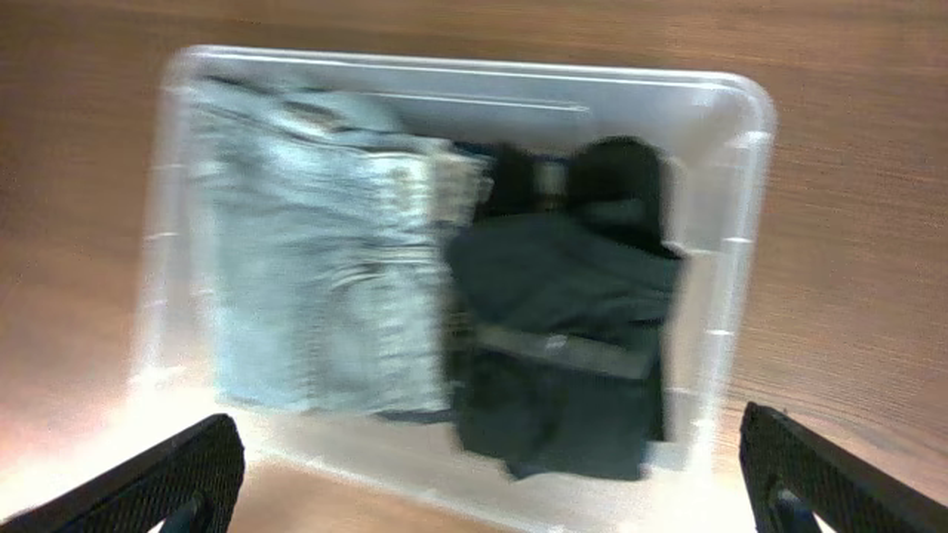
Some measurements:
1. Which way to the garment near (336,197) from the tool tip, left or right?
Easy: left.
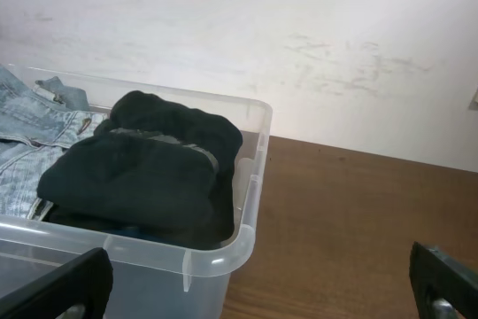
2. Which way to the garment near (142,177) from the tool tip, left or right?
Easy: left.
